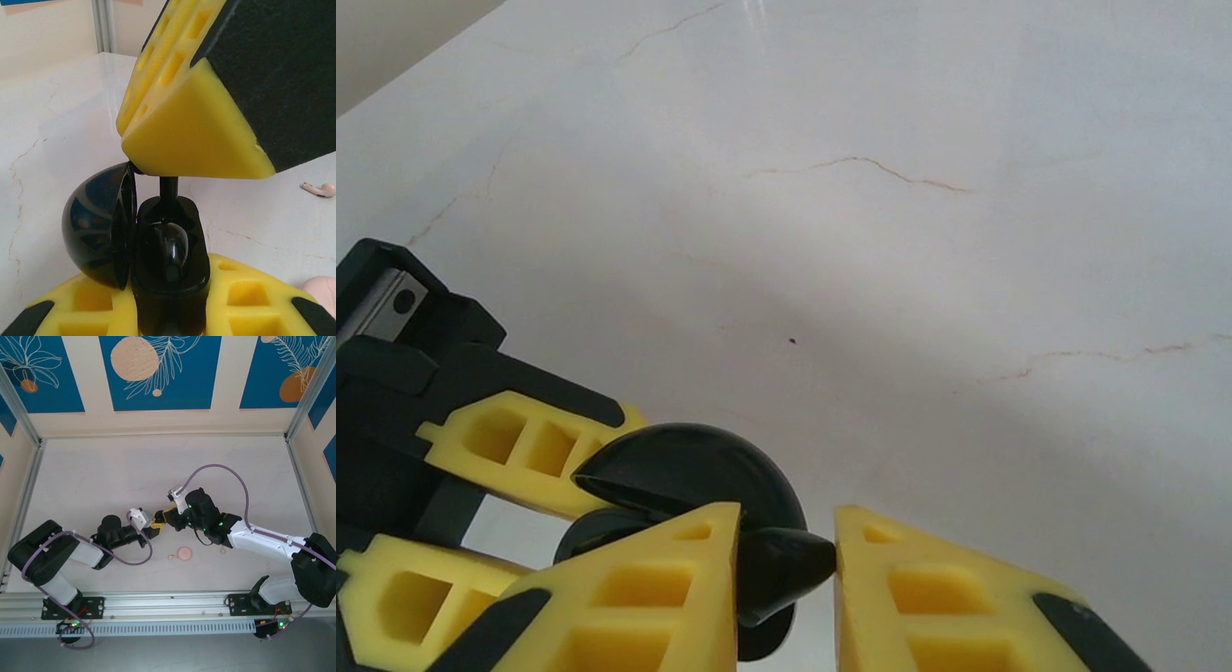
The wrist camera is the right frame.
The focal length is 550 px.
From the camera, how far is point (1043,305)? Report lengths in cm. I'd say 24.9cm.
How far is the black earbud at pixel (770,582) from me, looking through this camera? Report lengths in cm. 8.3cm.
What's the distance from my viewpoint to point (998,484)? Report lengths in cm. 21.5cm from the camera.
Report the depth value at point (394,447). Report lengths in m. It's 0.120m away.
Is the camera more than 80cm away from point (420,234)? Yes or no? No
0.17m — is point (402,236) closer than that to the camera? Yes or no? No
